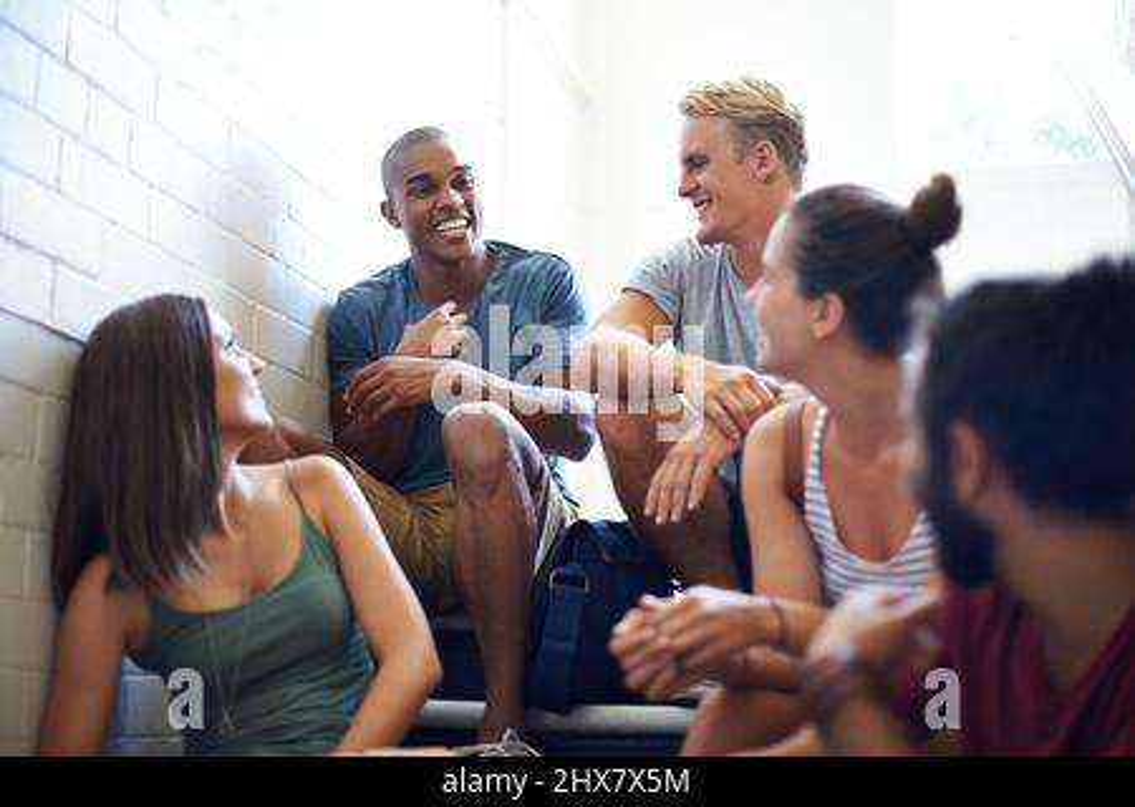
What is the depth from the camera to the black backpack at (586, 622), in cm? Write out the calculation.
Opposite edges: (625, 521), (563, 712)
Actual span across the view ≈ 26.7 cm
Span in pixels = √((625 − 563)² + (712 − 521)²) = 201 px
Focal length ≈ 1500 px
Distance from the camera = focal length × actual span / span in pixels = 1500 × 26.7 / 201 = 199.3 cm
